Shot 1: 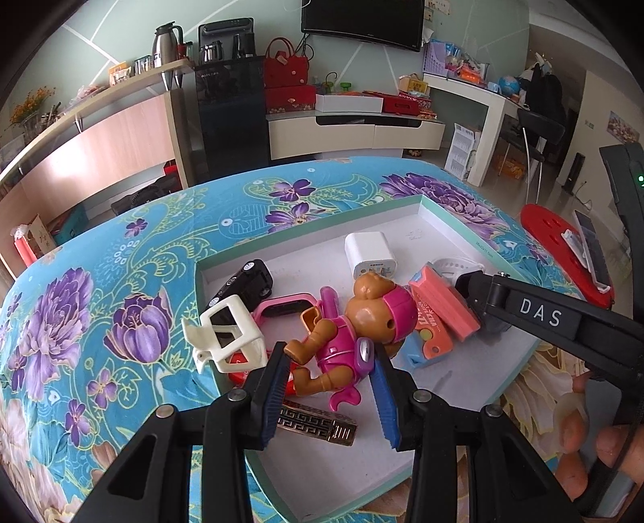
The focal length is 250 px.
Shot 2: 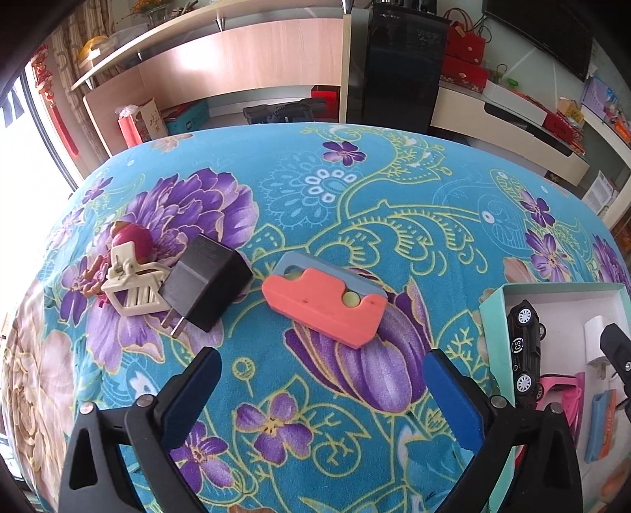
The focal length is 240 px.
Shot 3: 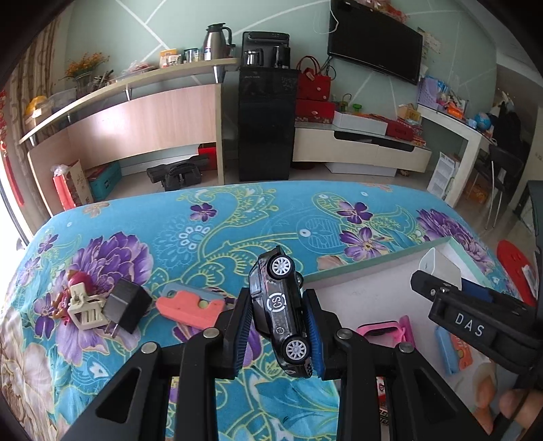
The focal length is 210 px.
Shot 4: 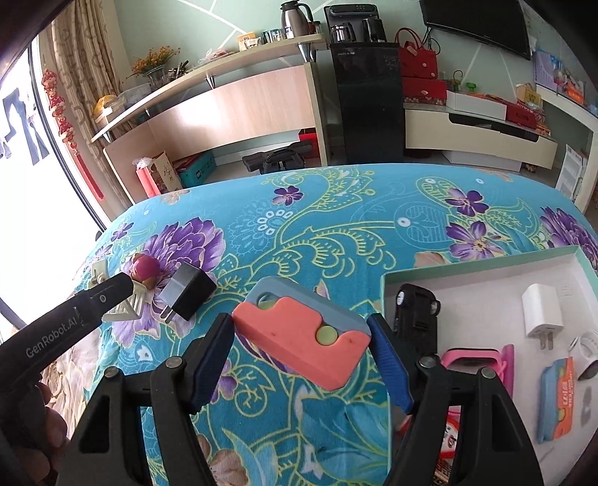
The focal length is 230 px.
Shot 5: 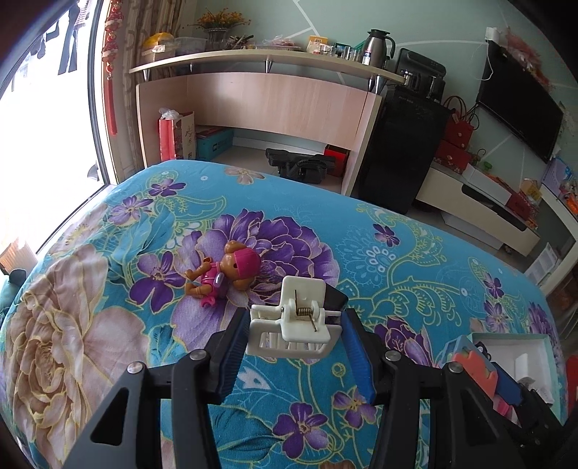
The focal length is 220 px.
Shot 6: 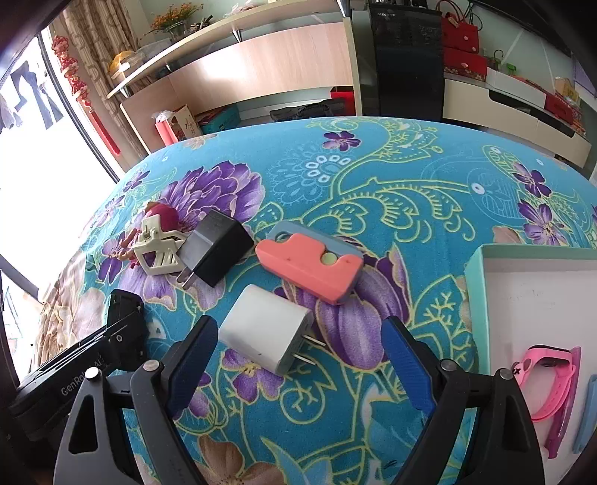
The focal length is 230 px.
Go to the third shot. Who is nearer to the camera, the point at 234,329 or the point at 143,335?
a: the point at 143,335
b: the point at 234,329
b
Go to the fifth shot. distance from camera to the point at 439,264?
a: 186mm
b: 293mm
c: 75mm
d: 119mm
b
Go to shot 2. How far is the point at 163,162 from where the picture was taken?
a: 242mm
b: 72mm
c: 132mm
a
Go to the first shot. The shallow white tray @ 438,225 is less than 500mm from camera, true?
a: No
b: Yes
b
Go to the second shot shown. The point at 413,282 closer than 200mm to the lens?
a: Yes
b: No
a
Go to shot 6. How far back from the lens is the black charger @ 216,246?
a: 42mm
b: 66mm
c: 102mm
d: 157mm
d
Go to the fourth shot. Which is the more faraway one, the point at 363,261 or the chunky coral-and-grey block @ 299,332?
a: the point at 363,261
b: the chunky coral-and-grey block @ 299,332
a
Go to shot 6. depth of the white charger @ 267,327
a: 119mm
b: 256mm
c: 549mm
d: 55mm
a
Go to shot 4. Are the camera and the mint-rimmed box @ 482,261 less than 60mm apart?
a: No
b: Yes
a
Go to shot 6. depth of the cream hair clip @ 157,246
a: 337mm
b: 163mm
b
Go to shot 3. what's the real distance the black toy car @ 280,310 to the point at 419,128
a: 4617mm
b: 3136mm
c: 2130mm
c
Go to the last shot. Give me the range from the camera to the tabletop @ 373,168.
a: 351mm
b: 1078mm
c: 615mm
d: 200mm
d
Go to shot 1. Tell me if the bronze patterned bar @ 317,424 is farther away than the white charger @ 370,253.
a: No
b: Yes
a
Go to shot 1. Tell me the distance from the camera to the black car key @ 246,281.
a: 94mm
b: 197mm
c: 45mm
b
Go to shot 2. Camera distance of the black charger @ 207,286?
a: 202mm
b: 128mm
b
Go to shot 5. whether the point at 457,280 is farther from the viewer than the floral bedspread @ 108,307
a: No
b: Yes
b
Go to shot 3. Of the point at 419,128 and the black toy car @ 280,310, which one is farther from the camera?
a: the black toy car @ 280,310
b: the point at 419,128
b
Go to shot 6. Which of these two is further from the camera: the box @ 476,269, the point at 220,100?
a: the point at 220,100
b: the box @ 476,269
a
